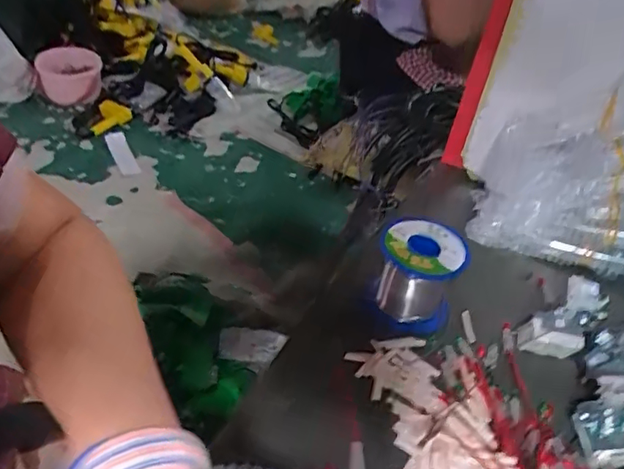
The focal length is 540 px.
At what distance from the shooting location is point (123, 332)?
284 millimetres

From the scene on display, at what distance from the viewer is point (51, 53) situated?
2362mm

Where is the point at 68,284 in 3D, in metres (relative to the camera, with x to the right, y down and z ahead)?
(-0.130, 0.027, 0.288)

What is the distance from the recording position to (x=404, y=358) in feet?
1.296

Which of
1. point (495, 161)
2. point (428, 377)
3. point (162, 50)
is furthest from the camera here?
point (162, 50)

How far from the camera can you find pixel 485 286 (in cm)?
49.6

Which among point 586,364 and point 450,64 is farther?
point 450,64

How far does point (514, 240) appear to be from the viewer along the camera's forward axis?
19.73 inches

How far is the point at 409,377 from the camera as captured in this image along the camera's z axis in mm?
382

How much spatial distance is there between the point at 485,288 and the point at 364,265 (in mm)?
1088

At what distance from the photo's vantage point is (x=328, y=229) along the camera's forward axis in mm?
1748

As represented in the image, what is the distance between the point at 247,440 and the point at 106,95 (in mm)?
2178

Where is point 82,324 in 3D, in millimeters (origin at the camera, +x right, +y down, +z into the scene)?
(-117, 46, 275)

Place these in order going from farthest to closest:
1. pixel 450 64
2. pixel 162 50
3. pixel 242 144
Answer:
pixel 162 50, pixel 242 144, pixel 450 64

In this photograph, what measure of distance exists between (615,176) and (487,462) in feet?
0.839

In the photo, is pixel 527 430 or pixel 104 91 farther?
pixel 104 91

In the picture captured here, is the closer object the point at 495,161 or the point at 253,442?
the point at 253,442

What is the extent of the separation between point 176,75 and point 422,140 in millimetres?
1987

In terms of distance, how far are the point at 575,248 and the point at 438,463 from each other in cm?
25.5

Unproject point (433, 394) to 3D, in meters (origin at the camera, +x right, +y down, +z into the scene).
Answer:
(0.083, 0.110, 0.371)

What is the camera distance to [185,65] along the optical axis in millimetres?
2450

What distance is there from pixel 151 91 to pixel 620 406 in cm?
235.5

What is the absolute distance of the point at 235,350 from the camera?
3.335ft
